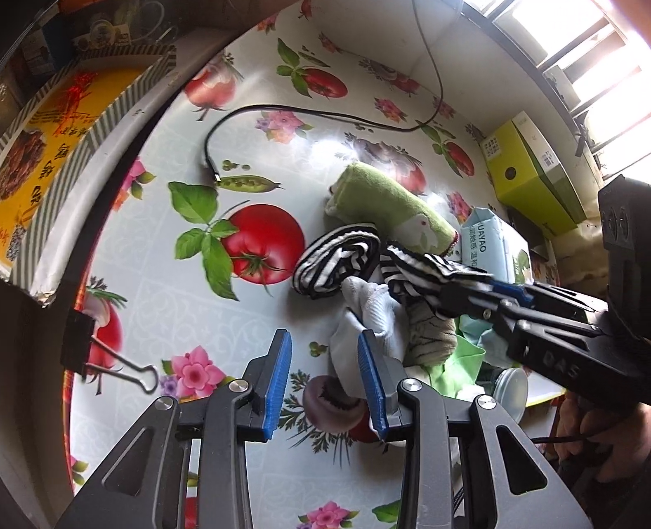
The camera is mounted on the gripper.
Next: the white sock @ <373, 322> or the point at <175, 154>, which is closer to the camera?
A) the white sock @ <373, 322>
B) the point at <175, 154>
A
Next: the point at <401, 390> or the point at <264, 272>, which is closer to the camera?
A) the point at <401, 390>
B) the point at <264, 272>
A
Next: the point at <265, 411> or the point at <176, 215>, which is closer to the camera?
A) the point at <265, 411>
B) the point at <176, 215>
A
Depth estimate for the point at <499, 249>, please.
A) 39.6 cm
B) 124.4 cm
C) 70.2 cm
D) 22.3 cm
D
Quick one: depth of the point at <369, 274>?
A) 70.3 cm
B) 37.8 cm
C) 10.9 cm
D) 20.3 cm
D
